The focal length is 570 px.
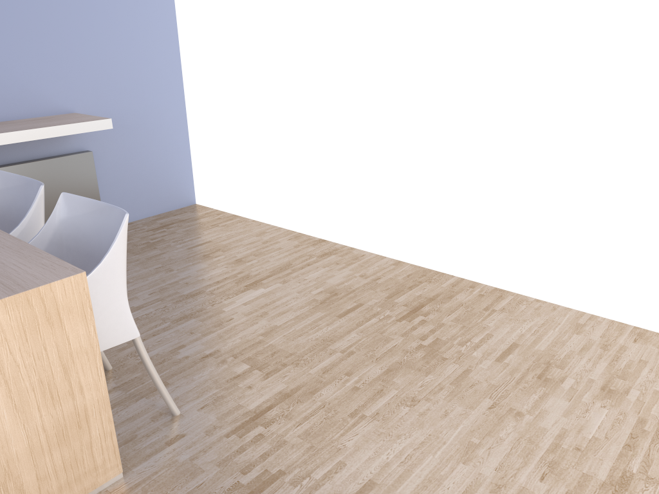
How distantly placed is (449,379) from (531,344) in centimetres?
49

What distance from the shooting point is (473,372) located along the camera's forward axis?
7.71 feet

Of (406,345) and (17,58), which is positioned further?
(17,58)

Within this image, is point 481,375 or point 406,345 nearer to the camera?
point 481,375

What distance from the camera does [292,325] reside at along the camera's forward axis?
275 cm

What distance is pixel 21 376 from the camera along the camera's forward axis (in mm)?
1501

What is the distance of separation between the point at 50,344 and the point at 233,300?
1.50 m

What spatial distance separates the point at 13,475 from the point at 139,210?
2.98 metres

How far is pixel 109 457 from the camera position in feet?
5.81

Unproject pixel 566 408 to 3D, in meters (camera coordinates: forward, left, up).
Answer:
(2.12, -0.88, -0.60)

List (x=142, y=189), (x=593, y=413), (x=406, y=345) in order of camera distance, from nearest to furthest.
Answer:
(x=593, y=413) < (x=406, y=345) < (x=142, y=189)

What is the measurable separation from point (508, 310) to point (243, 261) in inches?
62.6

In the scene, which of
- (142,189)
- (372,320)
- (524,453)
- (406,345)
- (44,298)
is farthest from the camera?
(142,189)

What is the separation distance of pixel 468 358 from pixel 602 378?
0.52 m

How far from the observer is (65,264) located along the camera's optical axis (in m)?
1.63

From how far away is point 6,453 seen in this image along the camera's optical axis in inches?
59.6

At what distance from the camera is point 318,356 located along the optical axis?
97.9 inches

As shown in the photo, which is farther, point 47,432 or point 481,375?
point 481,375

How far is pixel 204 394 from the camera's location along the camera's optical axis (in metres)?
2.24

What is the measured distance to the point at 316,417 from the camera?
209 centimetres

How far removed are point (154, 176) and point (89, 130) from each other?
0.96m

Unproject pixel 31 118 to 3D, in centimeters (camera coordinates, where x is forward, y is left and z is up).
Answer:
(359, 187, 81)

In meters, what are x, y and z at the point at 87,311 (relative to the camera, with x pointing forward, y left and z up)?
(1.61, 0.68, -0.18)
